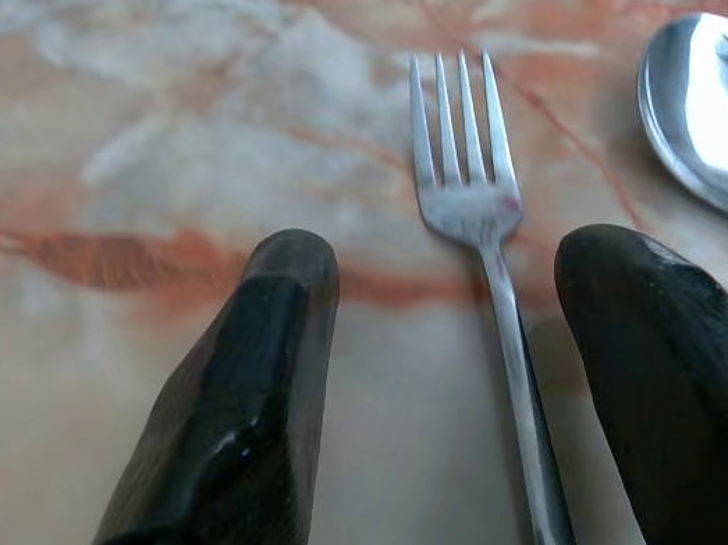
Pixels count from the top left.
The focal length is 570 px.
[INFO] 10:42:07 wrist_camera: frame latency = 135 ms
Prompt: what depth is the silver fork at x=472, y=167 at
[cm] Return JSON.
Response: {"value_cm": 13.7}

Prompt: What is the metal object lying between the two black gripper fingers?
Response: a fork

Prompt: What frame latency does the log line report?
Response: 135 ms

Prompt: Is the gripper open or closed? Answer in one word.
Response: open

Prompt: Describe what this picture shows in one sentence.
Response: Two black gripper fingers are positioned on either side of a silver fork on a marbled surface, with part of a shiny spoon at the upper right.

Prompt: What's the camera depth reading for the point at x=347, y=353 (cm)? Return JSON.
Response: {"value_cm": 10.7}

